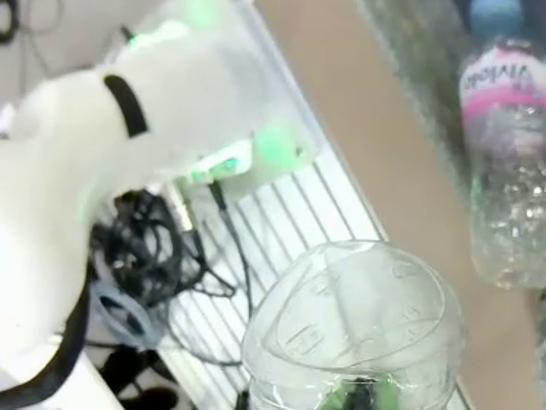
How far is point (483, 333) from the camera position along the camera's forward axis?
0.38m

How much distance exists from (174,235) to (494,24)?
0.50 meters

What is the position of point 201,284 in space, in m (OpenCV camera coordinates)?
(-0.097, 0.105, 0.708)

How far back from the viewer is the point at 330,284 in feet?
0.38

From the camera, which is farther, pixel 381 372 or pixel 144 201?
pixel 144 201

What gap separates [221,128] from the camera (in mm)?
528

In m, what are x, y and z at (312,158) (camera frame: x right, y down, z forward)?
(0.041, -0.049, 0.563)

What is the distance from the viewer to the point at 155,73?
46.2cm

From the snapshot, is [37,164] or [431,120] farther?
[37,164]

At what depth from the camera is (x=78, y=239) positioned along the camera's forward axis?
34.1 cm

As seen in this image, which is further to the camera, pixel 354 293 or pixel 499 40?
pixel 499 40

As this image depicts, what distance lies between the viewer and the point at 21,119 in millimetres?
373

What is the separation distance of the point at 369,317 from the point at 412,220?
28.6 centimetres

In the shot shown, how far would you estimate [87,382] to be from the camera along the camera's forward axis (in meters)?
0.79

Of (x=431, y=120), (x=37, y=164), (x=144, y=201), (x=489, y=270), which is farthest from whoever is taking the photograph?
(x=144, y=201)

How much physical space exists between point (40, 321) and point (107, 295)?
0.46 m

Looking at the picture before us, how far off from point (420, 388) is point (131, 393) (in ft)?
5.52

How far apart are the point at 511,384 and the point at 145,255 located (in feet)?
1.69

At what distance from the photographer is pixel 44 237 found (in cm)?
30.7

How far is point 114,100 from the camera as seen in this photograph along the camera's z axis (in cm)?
40.8

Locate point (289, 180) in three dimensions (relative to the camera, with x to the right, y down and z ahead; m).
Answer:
(0.017, -0.027, 0.588)

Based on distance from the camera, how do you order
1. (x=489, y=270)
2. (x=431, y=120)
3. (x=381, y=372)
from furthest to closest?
(x=431, y=120)
(x=489, y=270)
(x=381, y=372)

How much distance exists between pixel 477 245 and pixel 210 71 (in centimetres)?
35.5
